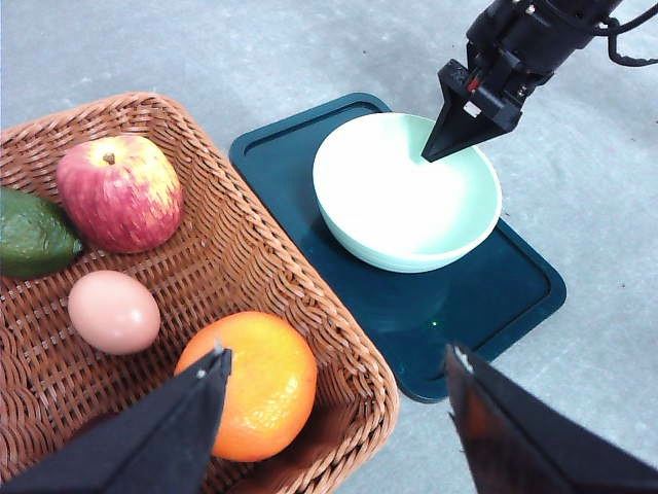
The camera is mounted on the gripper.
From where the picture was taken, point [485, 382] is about 103 mm away.
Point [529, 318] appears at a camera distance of 354 mm.
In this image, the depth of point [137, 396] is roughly 286 mm.
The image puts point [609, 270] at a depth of 397 mm.
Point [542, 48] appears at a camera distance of 292 mm.
